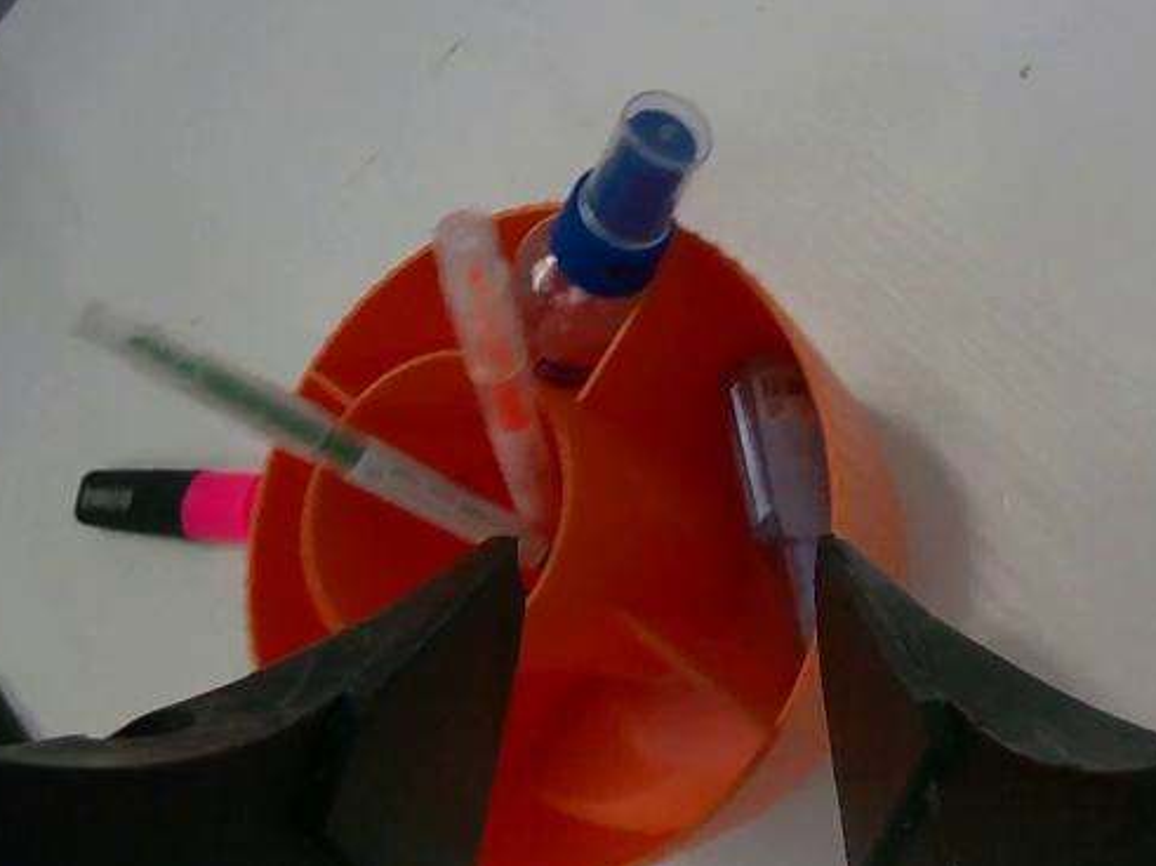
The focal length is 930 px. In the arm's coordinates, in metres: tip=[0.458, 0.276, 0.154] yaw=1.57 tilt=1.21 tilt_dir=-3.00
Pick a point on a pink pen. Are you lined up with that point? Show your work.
Pink pen: at (495, 365)
Where the gripper would land, going straight down: (843, 636)
Error right in the image ≈ -0.027 m
Error up in the image ≈ 0.034 m
Image right, in the arm's axes = (cos(yaw), sin(yaw)) = (cos(1.57), sin(1.57)) = (0.001, 1.000)
Image up, in the arm's axes = (-sin(yaw), cos(yaw)) = (-1.000, 0.001)
Move = error right × image right + error up × image up = -0.027 × (0.001, 1.000) + 0.034 × (-1.000, 0.001) = (-0.034, -0.027) m
Target = tip + move = (0.458, 0.276) + (-0.034, -0.027) = (0.424, 0.249) m
Distance to move = √((-0.034)² + (-0.027)²) = 0.043 m
Lined up (within 0.02 m)? 0.043 ≥ 0.02, so no
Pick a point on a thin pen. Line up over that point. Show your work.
Thin pen: at (283, 420)
Where the gripper would land, going straight down: (843, 636)
Error right in the image ≈ -0.074 m
Error up in the image ≈ 0.030 m
Image right, in the arm's axes = (cos(yaw), sin(yaw)) = (cos(1.57), sin(1.57)) = (0.001, 1.000)
Image up, in the arm's axes = (-sin(yaw), cos(yaw)) = (-1.000, 0.001)
Move = error right × image right + error up × image up = -0.074 × (0.001, 1.000) + 0.030 × (-1.000, 0.001) = (-0.030, -0.074) m
Target = tip + move = (0.458, 0.276) + (-0.030, -0.074) = (0.428, 0.202) m
Distance to move = √((-0.030)² + (-0.074)²) = 0.080 m
Lined up before the move (within 0.02 m)? 0.080 ≥ 0.02, so no
